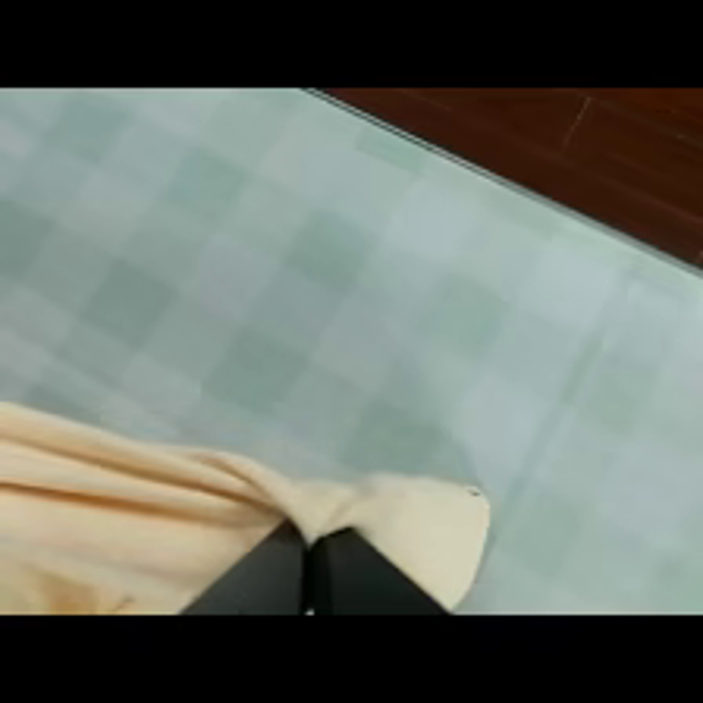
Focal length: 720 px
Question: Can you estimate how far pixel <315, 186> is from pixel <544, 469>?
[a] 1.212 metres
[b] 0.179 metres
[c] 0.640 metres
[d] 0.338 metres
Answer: b

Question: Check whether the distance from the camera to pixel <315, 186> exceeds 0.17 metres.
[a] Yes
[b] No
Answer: a

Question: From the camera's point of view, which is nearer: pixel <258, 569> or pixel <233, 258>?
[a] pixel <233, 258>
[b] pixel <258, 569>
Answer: b

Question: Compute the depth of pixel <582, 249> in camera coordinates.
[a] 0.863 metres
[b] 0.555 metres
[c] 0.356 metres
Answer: c

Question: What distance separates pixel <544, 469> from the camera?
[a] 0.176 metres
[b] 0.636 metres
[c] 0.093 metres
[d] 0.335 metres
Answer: d

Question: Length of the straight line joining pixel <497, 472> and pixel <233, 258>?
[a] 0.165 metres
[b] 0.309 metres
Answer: a

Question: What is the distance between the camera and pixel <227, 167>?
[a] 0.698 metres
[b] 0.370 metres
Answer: b

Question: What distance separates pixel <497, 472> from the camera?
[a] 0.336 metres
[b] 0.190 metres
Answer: a

